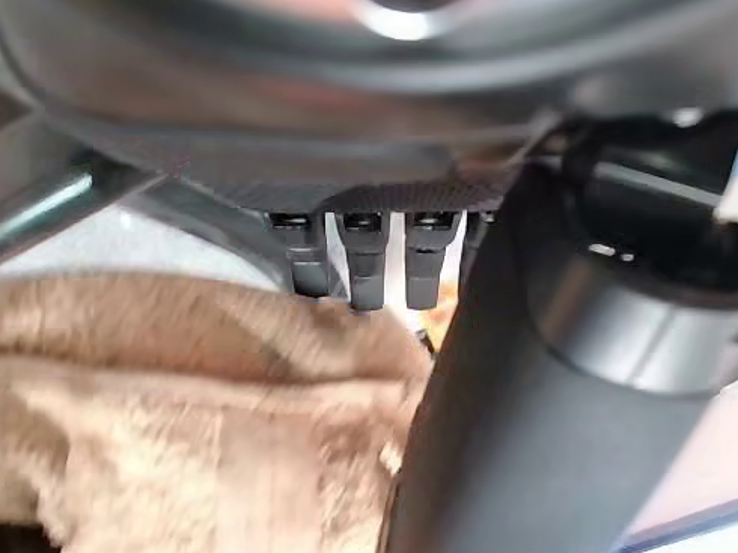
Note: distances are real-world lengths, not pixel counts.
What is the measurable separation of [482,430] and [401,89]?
4.2 centimetres

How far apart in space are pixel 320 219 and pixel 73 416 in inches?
3.53

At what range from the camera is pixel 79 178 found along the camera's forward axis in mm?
302

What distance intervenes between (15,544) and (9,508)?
0.011m

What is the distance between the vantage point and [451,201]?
0.282 ft

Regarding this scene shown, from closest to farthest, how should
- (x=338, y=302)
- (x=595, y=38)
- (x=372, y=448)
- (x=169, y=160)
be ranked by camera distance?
(x=595, y=38), (x=169, y=160), (x=372, y=448), (x=338, y=302)

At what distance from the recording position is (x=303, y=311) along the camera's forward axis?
160 millimetres

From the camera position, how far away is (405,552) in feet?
0.247

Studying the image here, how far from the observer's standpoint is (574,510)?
5.6 centimetres

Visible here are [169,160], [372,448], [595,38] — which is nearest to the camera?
[595,38]

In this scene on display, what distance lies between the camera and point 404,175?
0.067 meters

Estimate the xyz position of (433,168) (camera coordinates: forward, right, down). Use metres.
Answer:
(0.064, 0.009, -0.015)

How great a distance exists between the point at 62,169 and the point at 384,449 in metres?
0.267

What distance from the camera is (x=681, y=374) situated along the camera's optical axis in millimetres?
46

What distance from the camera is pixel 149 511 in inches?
5.16

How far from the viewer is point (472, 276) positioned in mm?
60

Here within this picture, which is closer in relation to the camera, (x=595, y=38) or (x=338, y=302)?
(x=595, y=38)

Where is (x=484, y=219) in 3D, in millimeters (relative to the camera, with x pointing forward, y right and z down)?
(124, 32, -15)

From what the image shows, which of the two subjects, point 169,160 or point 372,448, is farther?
point 372,448

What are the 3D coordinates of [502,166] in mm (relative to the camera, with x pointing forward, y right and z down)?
(62, 18, -15)

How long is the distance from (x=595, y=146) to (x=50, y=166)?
324mm

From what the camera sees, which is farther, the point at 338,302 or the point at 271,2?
the point at 338,302

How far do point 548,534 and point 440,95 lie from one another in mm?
59
